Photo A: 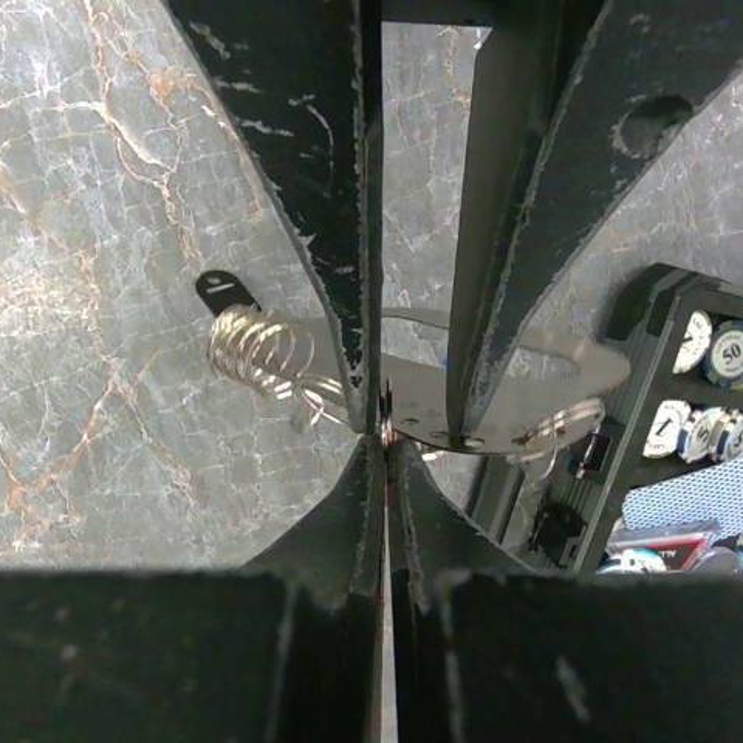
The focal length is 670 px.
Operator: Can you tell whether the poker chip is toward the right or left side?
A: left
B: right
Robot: B
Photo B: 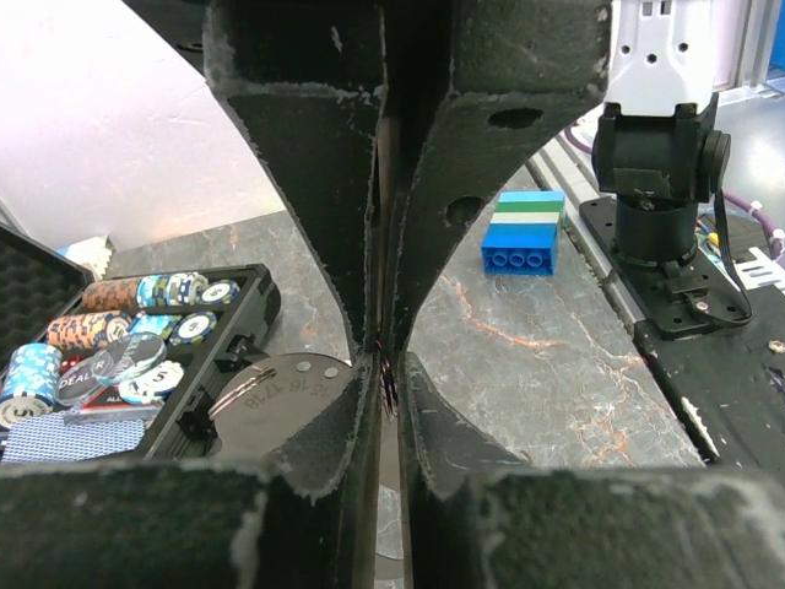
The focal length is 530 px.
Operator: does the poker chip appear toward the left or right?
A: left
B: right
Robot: A
